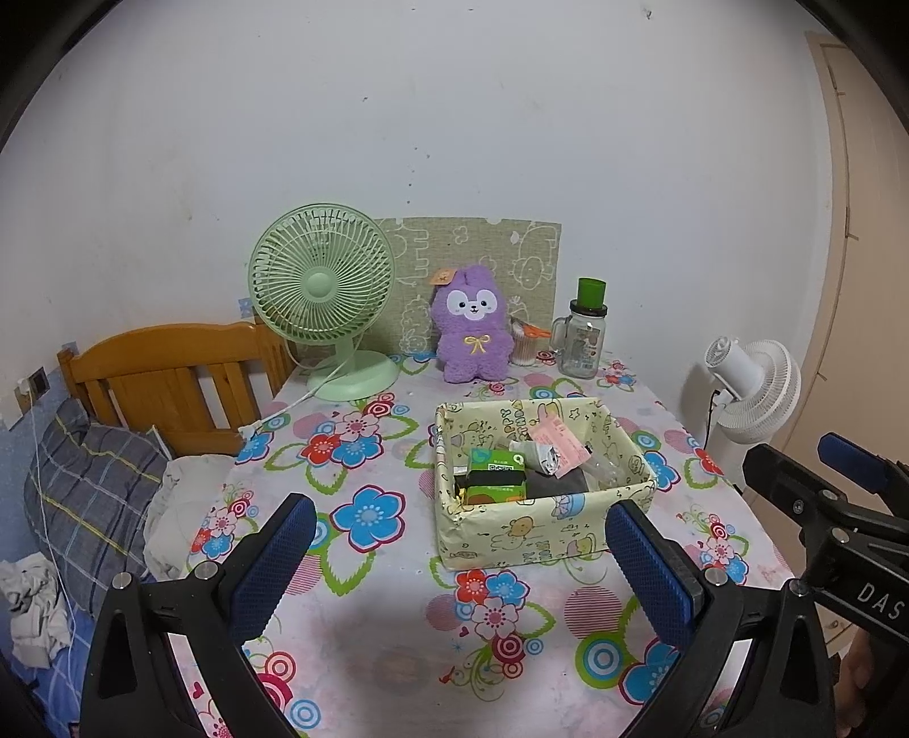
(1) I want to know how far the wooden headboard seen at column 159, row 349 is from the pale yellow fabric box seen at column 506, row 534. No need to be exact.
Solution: 0.89 meters
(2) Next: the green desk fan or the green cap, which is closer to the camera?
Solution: the green desk fan
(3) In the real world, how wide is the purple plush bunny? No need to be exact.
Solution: 0.12 meters
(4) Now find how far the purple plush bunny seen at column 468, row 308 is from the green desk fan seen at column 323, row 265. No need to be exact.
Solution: 0.27 meters
